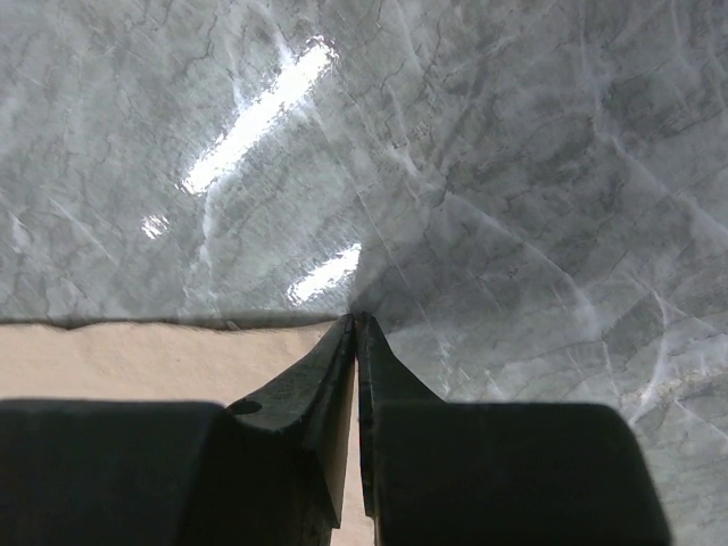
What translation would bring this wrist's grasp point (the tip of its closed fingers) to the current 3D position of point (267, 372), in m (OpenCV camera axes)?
(-0.036, 0.021, 0.025)

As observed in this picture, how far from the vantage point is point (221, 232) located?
14.2 cm

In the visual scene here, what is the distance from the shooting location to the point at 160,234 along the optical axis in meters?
0.148

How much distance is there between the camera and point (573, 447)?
3.1 centimetres

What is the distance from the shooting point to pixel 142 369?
0.190 metres

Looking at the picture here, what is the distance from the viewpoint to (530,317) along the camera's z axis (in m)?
0.137

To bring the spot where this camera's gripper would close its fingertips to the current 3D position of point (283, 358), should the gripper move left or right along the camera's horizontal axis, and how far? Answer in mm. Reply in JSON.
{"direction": "left", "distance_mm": 28}

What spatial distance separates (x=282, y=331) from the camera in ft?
0.529

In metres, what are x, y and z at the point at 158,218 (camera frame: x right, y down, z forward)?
(-0.069, -0.017, 0.144)

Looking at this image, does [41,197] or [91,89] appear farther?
[41,197]

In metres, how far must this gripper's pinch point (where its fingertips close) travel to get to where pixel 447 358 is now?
0.033

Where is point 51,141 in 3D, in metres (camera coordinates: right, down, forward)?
(-0.098, -0.040, 0.135)

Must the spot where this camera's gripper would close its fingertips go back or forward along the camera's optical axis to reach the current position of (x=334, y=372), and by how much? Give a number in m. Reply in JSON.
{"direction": "back", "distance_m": 0.052}

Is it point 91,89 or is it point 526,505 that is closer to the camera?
point 526,505

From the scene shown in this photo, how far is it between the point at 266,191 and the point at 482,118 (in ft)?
0.208

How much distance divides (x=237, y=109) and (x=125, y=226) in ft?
0.205

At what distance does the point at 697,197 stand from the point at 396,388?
0.088 meters

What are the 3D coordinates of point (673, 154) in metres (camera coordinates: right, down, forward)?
(0.070, -0.027, 0.104)

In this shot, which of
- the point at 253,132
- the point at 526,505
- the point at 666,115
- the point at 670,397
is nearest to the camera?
the point at 526,505

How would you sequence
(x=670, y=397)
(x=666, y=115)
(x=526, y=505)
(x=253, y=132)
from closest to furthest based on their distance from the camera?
(x=526, y=505) → (x=666, y=115) → (x=253, y=132) → (x=670, y=397)

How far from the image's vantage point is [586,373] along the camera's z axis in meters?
0.144

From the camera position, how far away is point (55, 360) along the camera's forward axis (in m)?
0.200

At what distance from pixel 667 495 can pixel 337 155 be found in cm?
17.7

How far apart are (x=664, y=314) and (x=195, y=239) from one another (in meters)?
0.145

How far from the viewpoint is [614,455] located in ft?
0.103

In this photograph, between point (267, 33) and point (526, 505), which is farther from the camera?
point (267, 33)

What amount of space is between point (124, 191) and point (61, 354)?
10.3 centimetres
